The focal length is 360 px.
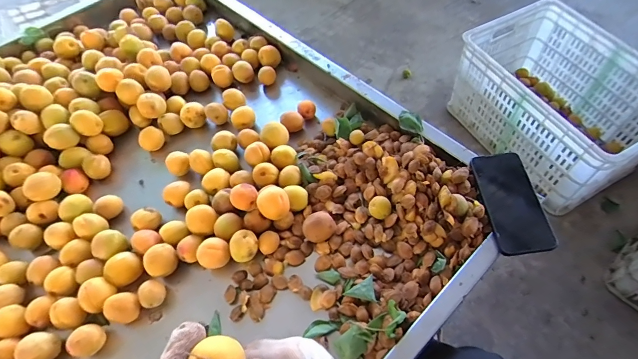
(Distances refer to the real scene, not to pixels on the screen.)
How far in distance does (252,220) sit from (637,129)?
3.867 ft

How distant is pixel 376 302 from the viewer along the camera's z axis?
0.480m

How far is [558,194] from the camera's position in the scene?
94.4cm

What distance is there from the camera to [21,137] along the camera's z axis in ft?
2.265

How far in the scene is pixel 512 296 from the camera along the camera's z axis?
900 millimetres

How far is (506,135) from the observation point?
1.043 m

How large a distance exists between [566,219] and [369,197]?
805mm

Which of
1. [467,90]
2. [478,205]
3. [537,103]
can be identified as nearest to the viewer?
[478,205]

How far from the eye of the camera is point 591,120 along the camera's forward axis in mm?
1127

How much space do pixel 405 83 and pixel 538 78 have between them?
1.552 ft

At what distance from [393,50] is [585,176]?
2.857 ft

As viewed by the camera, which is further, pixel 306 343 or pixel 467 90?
pixel 467 90

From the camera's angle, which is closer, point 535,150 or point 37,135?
point 37,135

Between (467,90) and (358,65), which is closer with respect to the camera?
(467,90)

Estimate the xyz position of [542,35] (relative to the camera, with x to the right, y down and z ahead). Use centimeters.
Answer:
(75.0, -48.3, 116.8)

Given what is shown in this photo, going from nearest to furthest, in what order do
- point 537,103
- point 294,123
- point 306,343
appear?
point 306,343, point 294,123, point 537,103

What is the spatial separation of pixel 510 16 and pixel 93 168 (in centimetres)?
114.8

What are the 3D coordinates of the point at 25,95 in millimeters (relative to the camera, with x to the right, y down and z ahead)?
(-521, -148, 708)

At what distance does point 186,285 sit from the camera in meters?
0.567

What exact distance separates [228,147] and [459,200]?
403 mm

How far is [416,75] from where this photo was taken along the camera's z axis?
1381 millimetres

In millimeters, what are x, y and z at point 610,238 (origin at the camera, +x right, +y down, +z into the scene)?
(793, 162, 905)

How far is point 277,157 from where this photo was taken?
628mm
